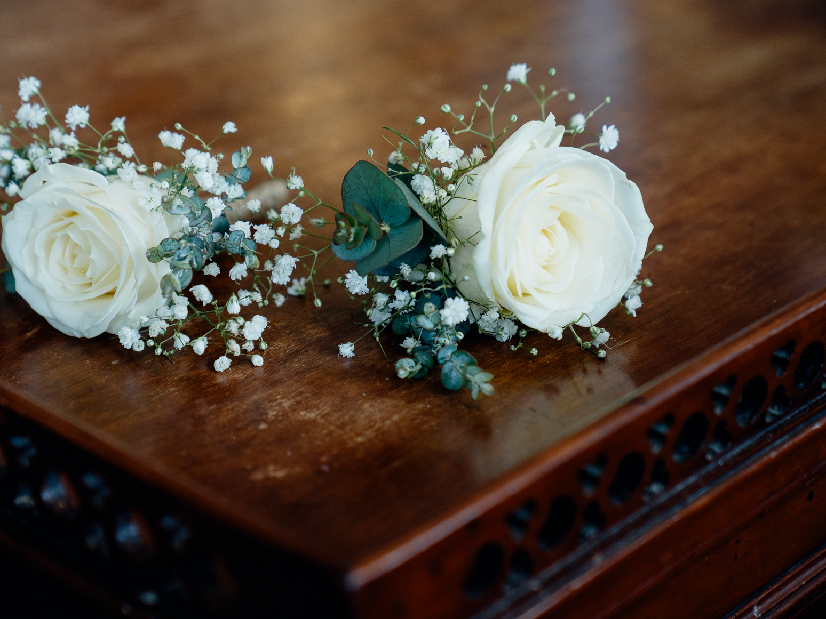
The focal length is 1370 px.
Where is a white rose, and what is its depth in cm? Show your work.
Location: (547, 231)
Edge pixels: (488, 162), (613, 305)
Apparent size = √((613 − 488)² + (305 − 162)²) = 190 px
Real size ≈ 5.8 cm
Depth = focal length × real size ÷ apparent size = 1370 × 5.8 ÷ 190 = 41.8 cm
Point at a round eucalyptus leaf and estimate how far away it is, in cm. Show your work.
Location: (374, 194)
Edge pixels: (346, 172), (408, 219)
Apparent size = √((408 − 346)² + (219 − 172)²) = 78 px
Real size ≈ 2.4 cm
Depth = focal length × real size ÷ apparent size = 1370 × 2.4 ÷ 78 = 42.2 cm
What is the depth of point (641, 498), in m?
0.41
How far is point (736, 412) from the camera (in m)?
0.43
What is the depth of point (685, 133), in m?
0.61
